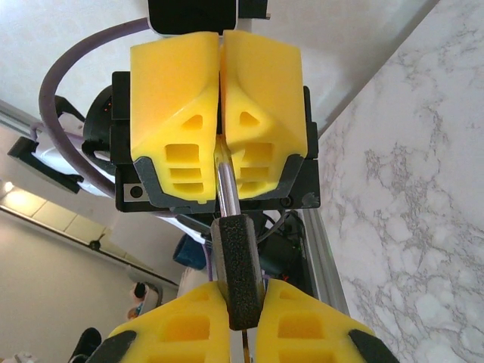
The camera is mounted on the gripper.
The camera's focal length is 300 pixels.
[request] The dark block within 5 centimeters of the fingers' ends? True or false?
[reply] True.
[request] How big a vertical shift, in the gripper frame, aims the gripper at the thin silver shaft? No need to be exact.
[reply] Up: 4 centimeters.
